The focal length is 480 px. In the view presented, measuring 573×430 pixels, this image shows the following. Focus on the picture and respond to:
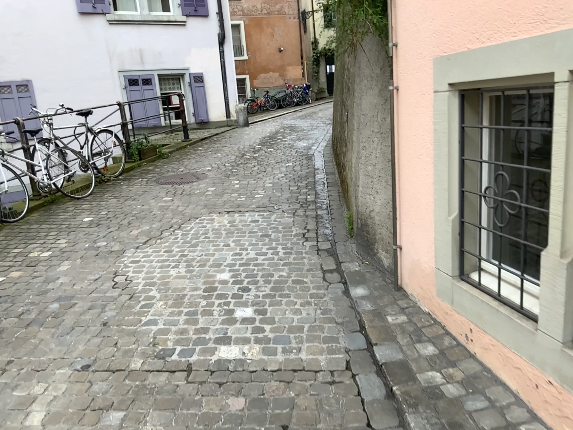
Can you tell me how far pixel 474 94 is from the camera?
7.16 ft

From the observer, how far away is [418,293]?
2777 millimetres

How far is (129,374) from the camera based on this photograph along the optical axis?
2.38 metres

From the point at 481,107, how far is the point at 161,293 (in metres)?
2.27

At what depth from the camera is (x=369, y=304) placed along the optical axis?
113 inches

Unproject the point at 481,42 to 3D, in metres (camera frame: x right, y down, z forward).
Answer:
(0.81, -0.70, 1.93)

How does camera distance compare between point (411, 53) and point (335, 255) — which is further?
point (335, 255)

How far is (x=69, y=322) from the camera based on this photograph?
2.92m

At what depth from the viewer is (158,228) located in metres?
4.64

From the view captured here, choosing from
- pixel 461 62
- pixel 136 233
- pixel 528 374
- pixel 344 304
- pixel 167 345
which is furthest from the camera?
pixel 136 233

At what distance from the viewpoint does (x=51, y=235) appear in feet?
15.4

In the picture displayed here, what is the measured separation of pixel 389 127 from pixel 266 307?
4.65ft

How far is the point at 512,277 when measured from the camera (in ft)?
7.11

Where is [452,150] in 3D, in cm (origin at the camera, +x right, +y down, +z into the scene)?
(80, -30, 222)

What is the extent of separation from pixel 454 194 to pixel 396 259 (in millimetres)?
904

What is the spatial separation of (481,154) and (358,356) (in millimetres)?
1154

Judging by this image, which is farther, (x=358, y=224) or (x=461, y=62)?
(x=358, y=224)

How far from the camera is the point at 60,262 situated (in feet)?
12.9

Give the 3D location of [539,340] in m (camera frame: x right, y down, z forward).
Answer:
(0.97, 0.47, 1.79)

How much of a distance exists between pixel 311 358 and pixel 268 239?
1803 millimetres

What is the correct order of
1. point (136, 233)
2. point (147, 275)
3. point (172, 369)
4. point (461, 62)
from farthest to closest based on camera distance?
point (136, 233), point (147, 275), point (172, 369), point (461, 62)

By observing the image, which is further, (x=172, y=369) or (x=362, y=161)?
(x=362, y=161)

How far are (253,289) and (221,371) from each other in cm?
91
